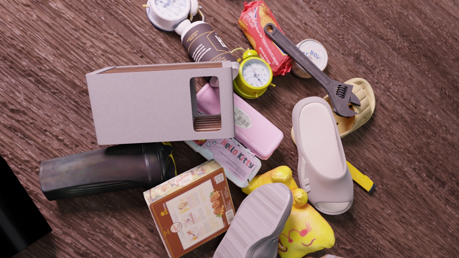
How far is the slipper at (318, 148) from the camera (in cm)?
68.3
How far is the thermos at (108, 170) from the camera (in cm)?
58.9
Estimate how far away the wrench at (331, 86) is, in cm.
69.7
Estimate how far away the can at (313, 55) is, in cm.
77.0
